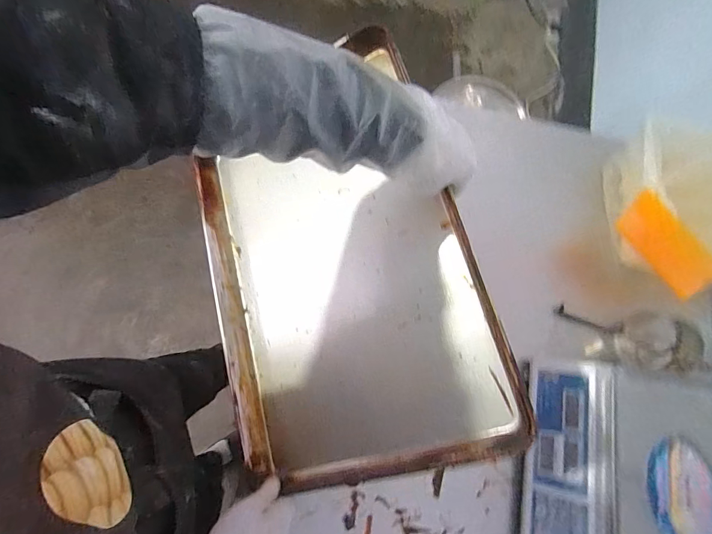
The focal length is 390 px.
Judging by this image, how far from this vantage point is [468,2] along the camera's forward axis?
2.041 m

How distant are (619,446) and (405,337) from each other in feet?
1.239

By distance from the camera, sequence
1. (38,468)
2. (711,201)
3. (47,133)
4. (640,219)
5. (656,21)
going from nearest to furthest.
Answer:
(47,133) < (38,468) < (640,219) < (711,201) < (656,21)

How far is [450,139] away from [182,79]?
26.9 centimetres

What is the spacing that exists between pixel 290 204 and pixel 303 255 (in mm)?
91

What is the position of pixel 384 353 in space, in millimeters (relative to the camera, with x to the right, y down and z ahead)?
(40, 122, 552)

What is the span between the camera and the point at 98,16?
24.3 centimetres

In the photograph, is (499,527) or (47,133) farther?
(499,527)

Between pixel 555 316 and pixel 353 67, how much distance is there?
2.011 feet

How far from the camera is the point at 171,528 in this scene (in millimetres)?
446

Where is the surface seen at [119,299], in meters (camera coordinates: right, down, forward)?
(-0.923, 0.126, 1.540)

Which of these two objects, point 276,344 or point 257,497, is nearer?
point 257,497

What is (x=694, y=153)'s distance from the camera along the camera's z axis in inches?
33.43

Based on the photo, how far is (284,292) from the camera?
64.6 centimetres

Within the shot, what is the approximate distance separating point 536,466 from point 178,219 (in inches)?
59.25

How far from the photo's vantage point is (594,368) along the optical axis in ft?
2.073

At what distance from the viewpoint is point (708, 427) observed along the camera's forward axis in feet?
1.917

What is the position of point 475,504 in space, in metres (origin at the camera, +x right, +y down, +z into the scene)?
(0.194, 0.386, 0.640)

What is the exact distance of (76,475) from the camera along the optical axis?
10.98 inches

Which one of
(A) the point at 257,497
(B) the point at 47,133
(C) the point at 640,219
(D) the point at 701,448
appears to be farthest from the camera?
(C) the point at 640,219

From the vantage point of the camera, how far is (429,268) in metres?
0.535

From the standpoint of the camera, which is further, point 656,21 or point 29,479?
point 656,21

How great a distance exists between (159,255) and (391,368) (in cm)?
136.5
